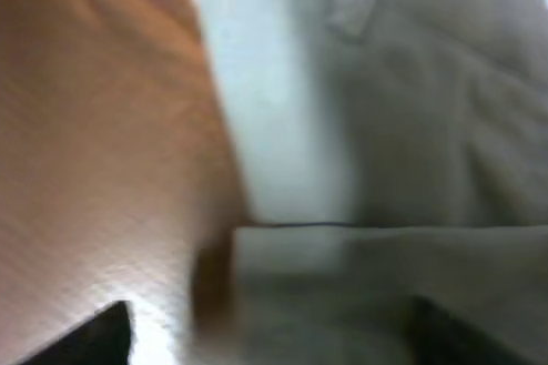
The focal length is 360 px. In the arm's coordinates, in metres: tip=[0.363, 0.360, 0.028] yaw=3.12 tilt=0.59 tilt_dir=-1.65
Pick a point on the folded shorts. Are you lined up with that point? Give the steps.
Folded shorts: at (449, 144)
Going straight down, the gripper lands at: (264, 310)
Error right in the image ≈ 0.073 m
Error up in the image ≈ 0.064 m
Image right, in the arm's axes = (cos(yaw), sin(yaw)) = (cos(3.12), sin(3.12)) = (-1.000, 0.022)
Image up, in the arm's axes = (-sin(yaw), cos(yaw)) = (-0.022, -1.000)
Move = error right × image right + error up × image up = 0.073 × (-1.000, 0.022) + 0.064 × (-0.022, -1.000) = (-0.074, -0.062) m
Target = tip + move = (0.363, 0.360) + (-0.074, -0.062) = (0.289, 0.298) m
Length of the move = √((-0.074)² + (-0.062)²) = 0.097 m
Lined up (within 0.02 m)? 0.097 ≥ 0.02, so no
